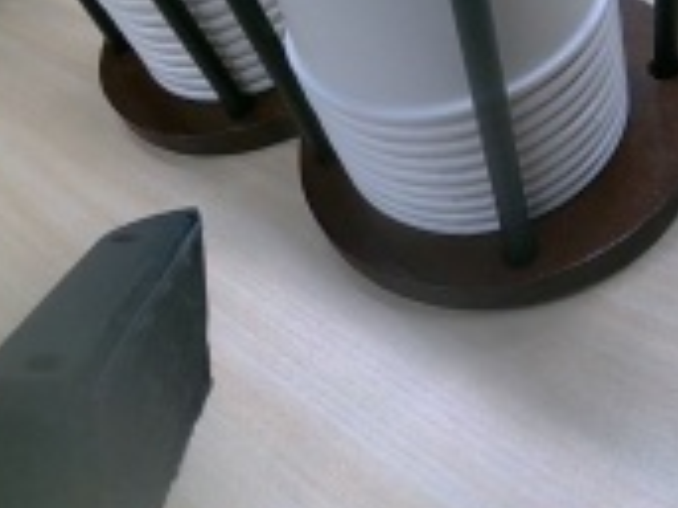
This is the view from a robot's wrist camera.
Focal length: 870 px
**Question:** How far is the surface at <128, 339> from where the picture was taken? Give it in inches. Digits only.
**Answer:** 3.1

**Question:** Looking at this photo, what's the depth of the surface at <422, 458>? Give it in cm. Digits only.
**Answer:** 19.2

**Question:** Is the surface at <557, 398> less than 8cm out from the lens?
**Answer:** no

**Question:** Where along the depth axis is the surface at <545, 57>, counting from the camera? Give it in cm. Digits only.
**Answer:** 16.8

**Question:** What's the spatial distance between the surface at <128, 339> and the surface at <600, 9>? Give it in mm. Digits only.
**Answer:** 132

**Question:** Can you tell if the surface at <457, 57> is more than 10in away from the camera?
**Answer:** no

